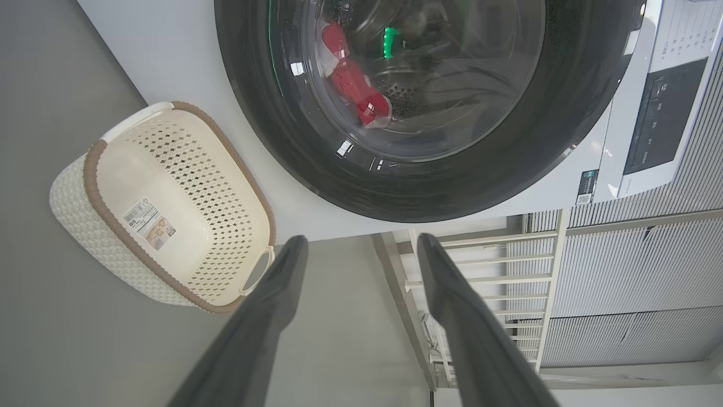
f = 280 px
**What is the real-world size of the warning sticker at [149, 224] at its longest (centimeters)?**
Approx. 7.6cm

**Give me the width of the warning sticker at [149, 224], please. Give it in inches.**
Approx. 1.8in

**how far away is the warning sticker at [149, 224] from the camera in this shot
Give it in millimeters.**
Approx. 451mm

